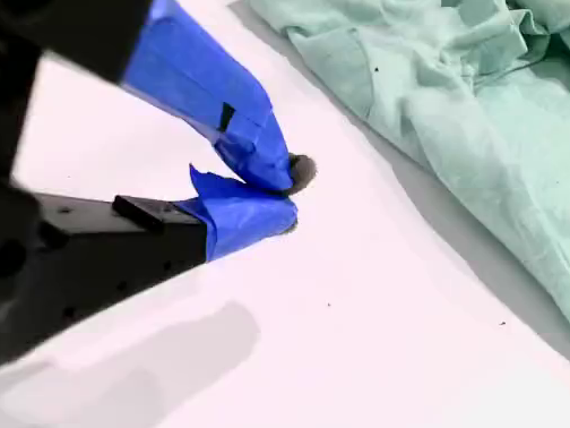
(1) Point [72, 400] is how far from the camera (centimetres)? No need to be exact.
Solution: Maybe 14 cm.
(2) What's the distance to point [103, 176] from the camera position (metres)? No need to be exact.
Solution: 0.19 m.
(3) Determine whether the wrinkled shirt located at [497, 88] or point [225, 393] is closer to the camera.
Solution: Point [225, 393], I think.
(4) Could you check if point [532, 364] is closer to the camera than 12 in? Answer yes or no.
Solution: Yes.
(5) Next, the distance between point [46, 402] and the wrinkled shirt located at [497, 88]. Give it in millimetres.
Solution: 209 mm
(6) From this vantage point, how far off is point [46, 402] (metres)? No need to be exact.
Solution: Its depth is about 0.14 m.
